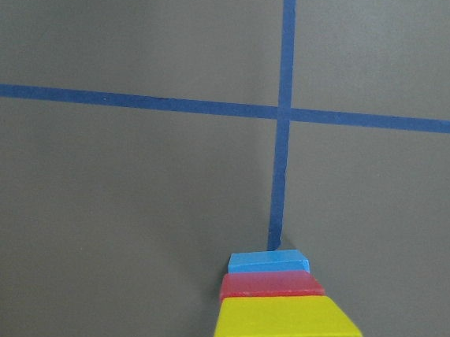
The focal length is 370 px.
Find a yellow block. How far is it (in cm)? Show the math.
Position in the image: (303, 324)
Endpoints: (217, 324), (354, 324)
Span in pixels = 354 − 217 = 137 px
Physical span ≈ 5.5 cm
Distance from the camera = focal length × physical span ÷ span in pixels = 370 × 5.5 ÷ 137 = 14.9 cm
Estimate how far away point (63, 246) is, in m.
0.266
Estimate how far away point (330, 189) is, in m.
0.274
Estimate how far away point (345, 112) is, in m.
0.280
